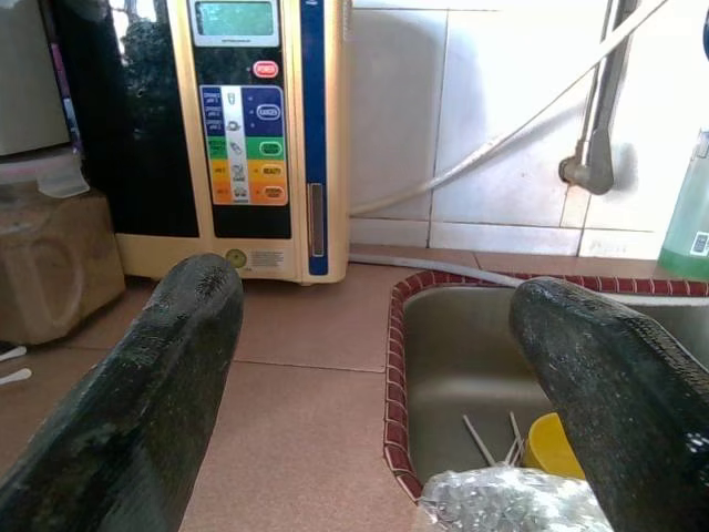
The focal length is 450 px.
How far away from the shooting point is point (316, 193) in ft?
1.291

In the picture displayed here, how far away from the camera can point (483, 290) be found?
1.631 feet

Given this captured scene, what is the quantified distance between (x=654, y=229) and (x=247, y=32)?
51.5 cm

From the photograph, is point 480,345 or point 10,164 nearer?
point 10,164

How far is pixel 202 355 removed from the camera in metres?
0.074

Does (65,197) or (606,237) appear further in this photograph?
(606,237)

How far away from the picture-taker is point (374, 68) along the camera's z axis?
1.655ft

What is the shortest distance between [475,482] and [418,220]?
0.410 meters

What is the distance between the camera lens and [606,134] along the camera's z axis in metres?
0.458

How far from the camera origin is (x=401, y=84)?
1.669 ft

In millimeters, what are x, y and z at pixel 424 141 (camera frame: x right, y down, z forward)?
(79, -145, 529)

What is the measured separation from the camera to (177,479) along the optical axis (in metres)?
0.068

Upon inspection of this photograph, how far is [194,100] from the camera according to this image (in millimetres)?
363

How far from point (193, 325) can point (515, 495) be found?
0.166 metres

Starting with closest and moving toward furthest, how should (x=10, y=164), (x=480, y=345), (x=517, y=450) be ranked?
(x=10, y=164), (x=517, y=450), (x=480, y=345)

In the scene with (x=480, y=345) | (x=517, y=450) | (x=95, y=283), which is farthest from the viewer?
(x=480, y=345)

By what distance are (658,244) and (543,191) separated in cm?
16.4

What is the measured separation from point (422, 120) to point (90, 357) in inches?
16.16

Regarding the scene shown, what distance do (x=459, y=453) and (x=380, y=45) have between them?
1.470 feet

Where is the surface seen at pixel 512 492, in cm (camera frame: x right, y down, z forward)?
(6.3, 9.4, 18.3)

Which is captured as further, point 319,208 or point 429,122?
point 429,122

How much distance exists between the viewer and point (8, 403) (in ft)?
0.972

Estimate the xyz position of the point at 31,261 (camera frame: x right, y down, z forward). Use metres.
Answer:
(-0.236, -0.002, 0.321)
